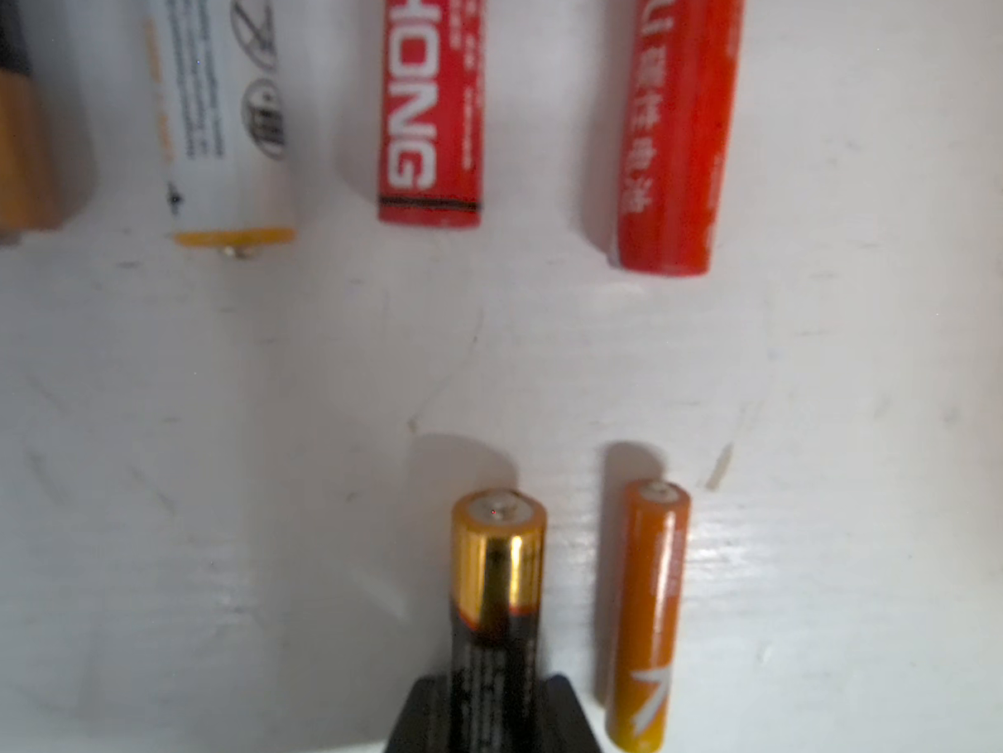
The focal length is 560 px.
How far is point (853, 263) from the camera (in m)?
0.086
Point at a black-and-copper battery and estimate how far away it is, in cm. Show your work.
Pixel: (499, 522)
Edge pixels: (452, 657), (536, 659)
Apparent size = √((536 - 452)² + (659 - 657)²) = 84 px
Actual size ≈ 1.2 cm
Distance = focal length × actual size / apparent size = 560 × 1.2 / 84 = 8.0 cm
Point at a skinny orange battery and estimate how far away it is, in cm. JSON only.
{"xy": [654, 501], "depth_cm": 8.4}
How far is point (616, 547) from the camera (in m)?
0.093
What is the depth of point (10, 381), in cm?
7.5
